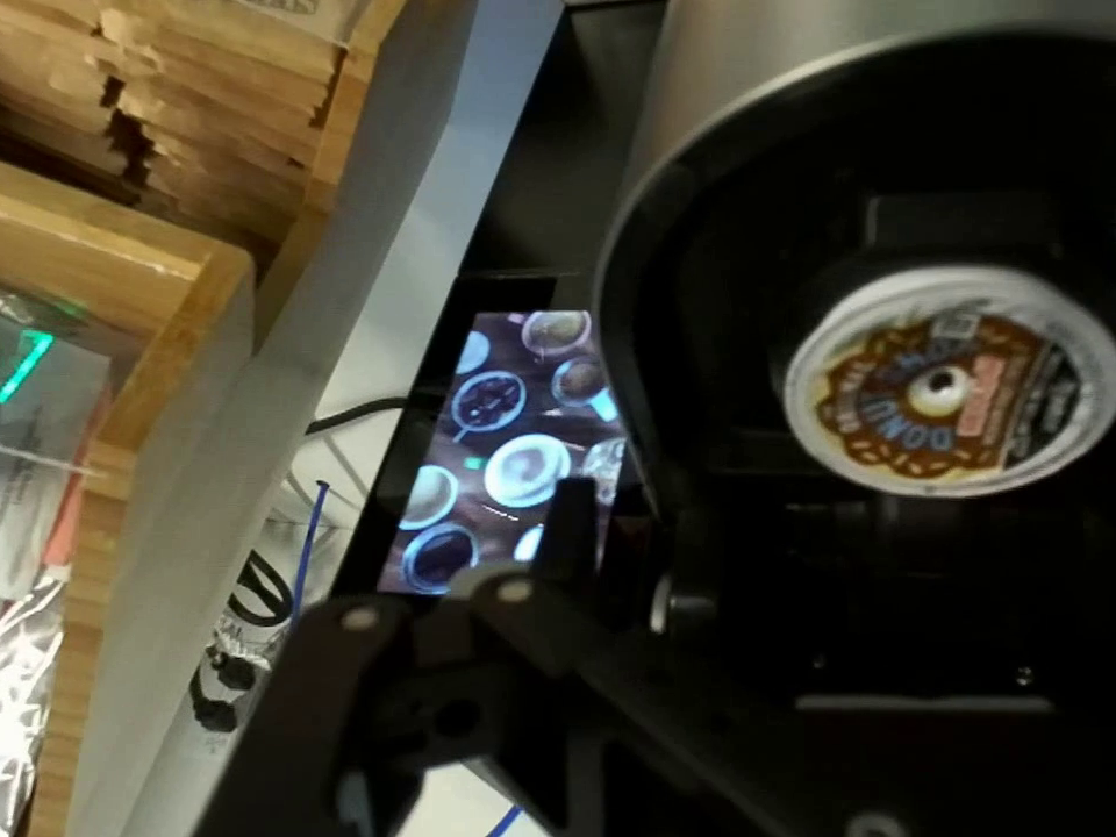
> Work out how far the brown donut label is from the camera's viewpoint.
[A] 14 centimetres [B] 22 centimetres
[A]
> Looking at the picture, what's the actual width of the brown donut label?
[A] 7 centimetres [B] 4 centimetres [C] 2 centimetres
[B]
